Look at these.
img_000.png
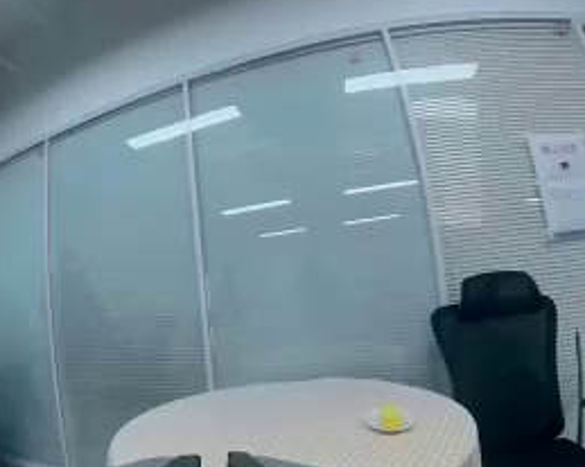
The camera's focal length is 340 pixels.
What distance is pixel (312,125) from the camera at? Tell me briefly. Maybe 1.66 meters.
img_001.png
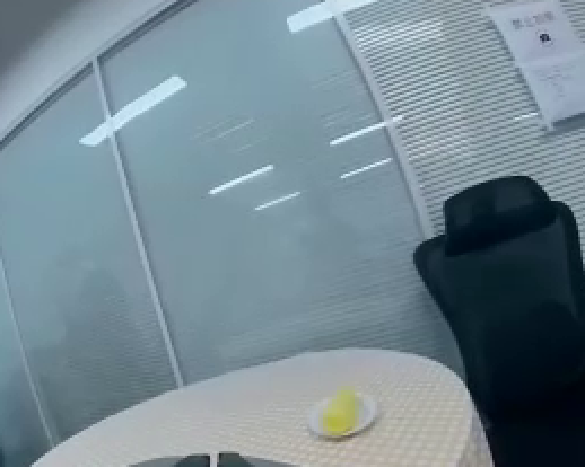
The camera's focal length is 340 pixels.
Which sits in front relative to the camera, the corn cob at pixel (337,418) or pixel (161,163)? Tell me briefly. Going with the corn cob at pixel (337,418).
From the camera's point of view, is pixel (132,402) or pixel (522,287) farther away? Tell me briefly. My answer is pixel (132,402).
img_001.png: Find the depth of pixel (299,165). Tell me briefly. 1.27 meters or so.
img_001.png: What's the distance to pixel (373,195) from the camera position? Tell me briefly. About 1.21 meters.
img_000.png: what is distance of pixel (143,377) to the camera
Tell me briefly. Depth: 1.55 meters.
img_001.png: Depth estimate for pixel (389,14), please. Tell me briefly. About 1.22 meters.
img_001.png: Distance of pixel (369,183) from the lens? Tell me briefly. Pixel (369,183) sits about 1.22 meters away.
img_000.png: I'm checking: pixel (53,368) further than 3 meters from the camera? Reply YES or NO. NO
